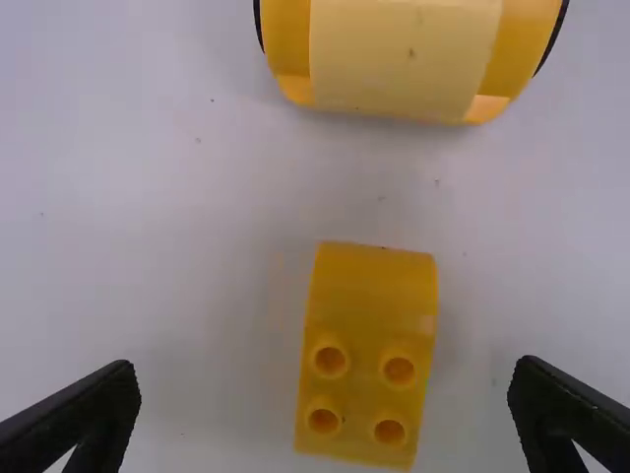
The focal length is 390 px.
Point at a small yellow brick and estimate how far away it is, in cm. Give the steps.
Pixel: (366, 326)
Endpoints: (302, 346), (430, 364)
Apparent size = √((430 − 302)² + (364 − 346)²) = 129 px
Physical size ≈ 3.0 cm
Distance = focal length × physical size / apparent size = 390 × 3.0 / 129 = 9.1 cm
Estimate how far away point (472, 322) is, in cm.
11.0
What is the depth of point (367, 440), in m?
0.095
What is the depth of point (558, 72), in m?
0.097
